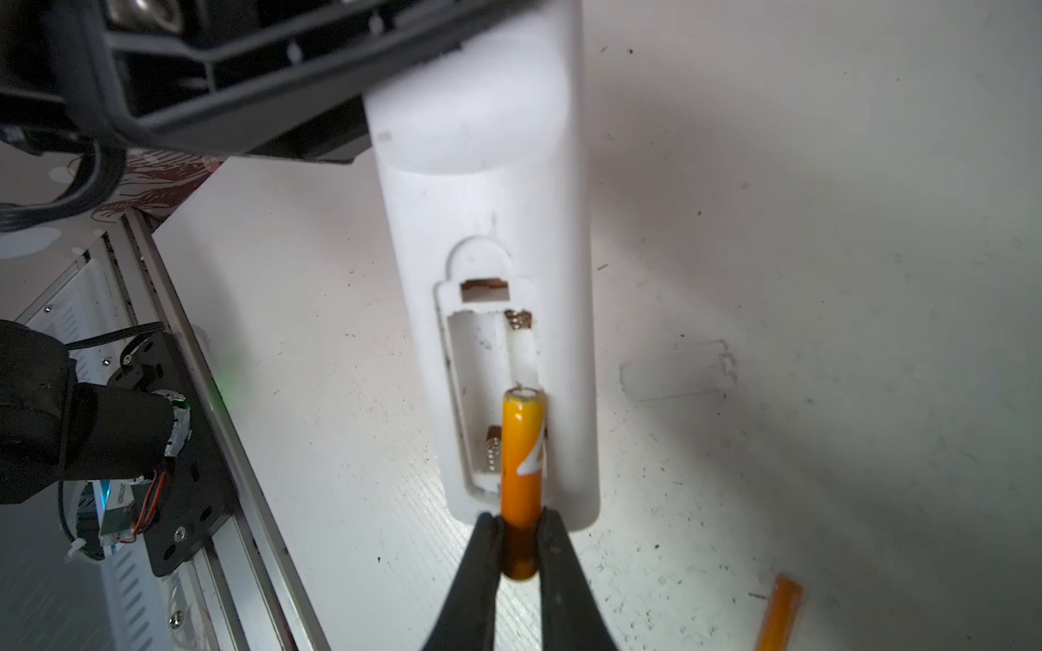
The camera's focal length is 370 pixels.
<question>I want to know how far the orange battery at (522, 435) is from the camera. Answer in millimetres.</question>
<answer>Roughly 84 mm.</answer>
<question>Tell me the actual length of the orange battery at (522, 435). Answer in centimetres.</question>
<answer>It comes to about 4.4 cm.</answer>
